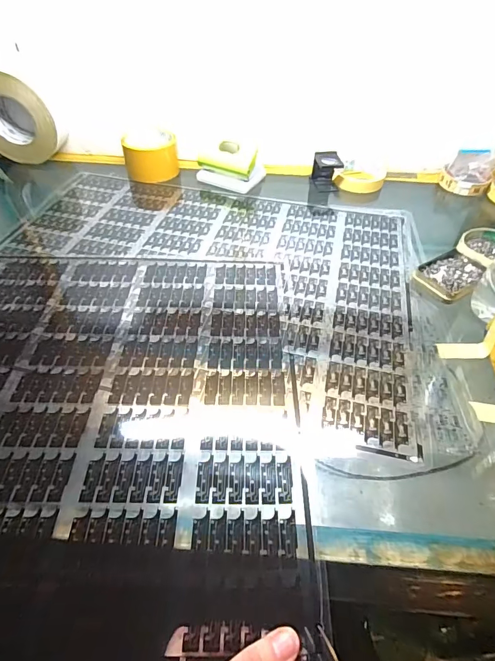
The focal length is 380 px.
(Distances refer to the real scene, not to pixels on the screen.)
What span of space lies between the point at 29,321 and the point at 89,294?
0.069 metres

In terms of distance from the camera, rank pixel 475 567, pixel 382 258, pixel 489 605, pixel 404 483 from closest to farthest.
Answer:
pixel 475 567 → pixel 404 483 → pixel 382 258 → pixel 489 605

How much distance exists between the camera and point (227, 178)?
643mm

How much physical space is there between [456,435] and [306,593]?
188 millimetres

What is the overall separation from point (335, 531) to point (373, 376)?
15.3 centimetres

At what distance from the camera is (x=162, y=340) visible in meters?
0.403

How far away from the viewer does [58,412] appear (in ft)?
1.116

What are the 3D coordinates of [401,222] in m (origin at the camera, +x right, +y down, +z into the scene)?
(0.235, -0.166, 0.580)

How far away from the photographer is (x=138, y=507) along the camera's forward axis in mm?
289

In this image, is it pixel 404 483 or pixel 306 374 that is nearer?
pixel 306 374

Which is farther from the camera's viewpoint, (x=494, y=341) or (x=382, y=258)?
(x=382, y=258)

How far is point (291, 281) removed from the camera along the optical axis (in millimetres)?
476

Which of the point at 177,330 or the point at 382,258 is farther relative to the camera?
the point at 382,258

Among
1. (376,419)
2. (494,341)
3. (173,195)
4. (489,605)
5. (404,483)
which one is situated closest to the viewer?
(376,419)

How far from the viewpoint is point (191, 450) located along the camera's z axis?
31.8 cm

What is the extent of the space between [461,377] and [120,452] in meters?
0.331

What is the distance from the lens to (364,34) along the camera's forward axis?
77.0cm

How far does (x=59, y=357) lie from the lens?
0.384 metres

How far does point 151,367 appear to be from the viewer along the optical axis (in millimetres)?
379

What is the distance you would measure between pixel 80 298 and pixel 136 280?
6.7 centimetres

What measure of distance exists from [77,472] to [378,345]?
1.023 ft

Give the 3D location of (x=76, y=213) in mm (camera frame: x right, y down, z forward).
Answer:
(-259, -177, 575)

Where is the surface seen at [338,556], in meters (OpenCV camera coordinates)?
(0.066, 0.164, 0.275)
